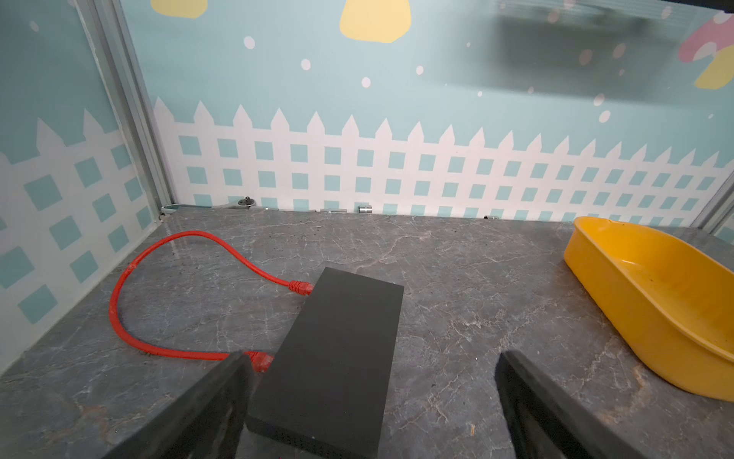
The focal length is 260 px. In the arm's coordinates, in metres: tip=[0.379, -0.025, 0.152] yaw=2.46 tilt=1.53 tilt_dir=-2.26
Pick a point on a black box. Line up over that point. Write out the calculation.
Black box: at (317, 404)
Where the gripper would land: below the image
Error right in the image ~ -0.030 m
Error up in the image ~ 0.051 m
Image right, in the arm's axes = (cos(yaw), sin(yaw)) = (cos(2.46), sin(2.46)) = (-0.777, 0.630)
Image up, in the arm's axes = (-sin(yaw), cos(yaw)) = (-0.630, -0.777)
Move = error right * image right + error up * image up = -0.030 * (-0.777, 0.630) + 0.051 * (-0.630, -0.777) = (-0.009, -0.059) m
New position = tip + move = (0.379, -0.025) + (-0.009, -0.059) = (0.370, -0.084) m
Length of the move = sqrt((-0.009)**2 + (-0.059)**2) = 0.060 m
Already lined up (within 0.02 m)? 0.060 >= 0.02, so no
